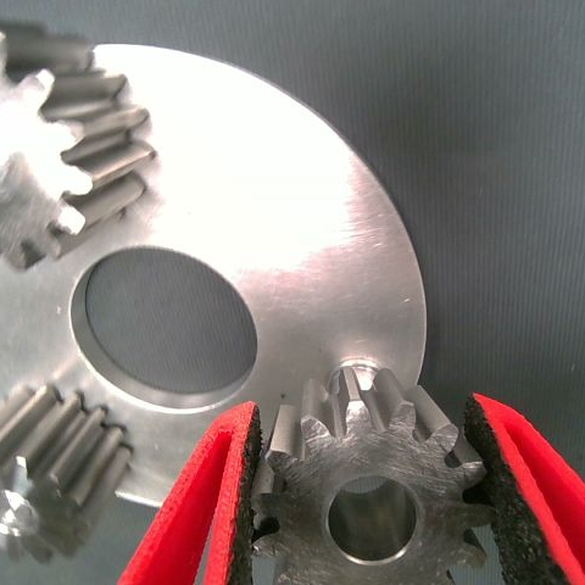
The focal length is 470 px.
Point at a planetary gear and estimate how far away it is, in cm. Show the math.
Pixel: (35, 152)
Opposite edges: (41, 29), (41, 257)
Size in the image = 257 - 29 = 228 px
Physical size ≈ 4.2 cm
Depth = focal length × physical size / size in the image = 470 × 4.2 / 228 = 8.7 cm
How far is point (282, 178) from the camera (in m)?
0.105
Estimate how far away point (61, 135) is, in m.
0.080
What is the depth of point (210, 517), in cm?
7.6
